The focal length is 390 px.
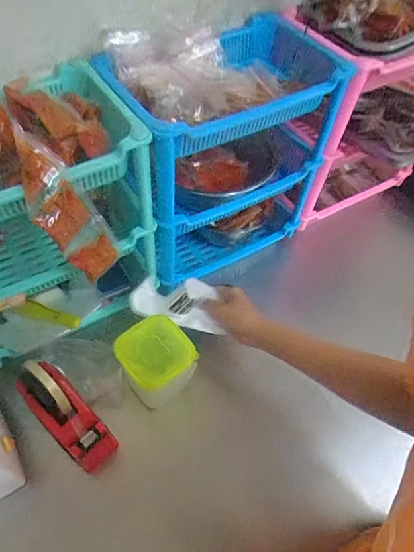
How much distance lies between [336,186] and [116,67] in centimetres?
51.8

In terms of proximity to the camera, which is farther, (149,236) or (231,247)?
(231,247)

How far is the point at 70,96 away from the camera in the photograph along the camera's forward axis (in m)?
0.505

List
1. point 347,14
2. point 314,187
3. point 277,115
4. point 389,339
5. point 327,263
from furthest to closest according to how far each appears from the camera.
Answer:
point 389,339 → point 327,263 → point 314,187 → point 347,14 → point 277,115

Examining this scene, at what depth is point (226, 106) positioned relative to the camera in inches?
19.72

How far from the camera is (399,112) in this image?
71.0cm

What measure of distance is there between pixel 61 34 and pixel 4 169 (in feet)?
0.595

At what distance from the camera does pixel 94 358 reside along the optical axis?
58.0 centimetres

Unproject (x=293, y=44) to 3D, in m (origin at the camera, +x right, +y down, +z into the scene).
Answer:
(0.121, -0.325, 0.602)

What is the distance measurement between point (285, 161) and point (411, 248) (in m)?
0.520

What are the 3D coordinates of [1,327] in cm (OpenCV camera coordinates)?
(-32.4, 8.3, 58.9)

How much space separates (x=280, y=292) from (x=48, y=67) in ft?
2.065

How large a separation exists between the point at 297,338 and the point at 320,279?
0.498 m

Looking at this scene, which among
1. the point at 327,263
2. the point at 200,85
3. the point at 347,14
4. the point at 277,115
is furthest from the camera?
the point at 327,263

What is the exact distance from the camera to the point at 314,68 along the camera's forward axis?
619mm

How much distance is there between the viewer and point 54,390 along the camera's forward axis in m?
0.496

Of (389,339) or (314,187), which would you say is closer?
(314,187)

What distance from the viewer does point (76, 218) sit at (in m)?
0.445

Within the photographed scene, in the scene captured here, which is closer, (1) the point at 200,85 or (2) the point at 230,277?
(1) the point at 200,85

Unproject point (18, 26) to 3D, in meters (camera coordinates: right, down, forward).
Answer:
(-0.216, -0.282, 0.470)

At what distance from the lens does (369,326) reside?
113.1 cm

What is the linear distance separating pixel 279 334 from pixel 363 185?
0.525 metres

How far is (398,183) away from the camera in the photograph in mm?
889
